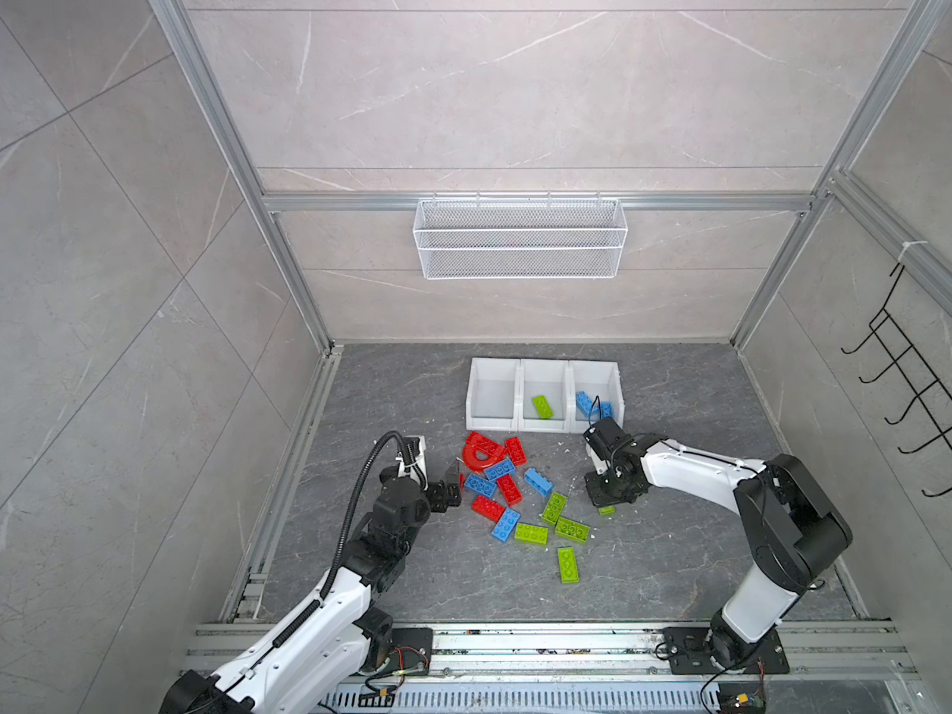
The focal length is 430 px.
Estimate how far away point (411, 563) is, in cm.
85.1
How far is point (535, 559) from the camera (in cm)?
85.5
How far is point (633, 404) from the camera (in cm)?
109.8
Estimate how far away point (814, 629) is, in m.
0.79
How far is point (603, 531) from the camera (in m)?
0.89
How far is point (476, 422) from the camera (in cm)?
102.0
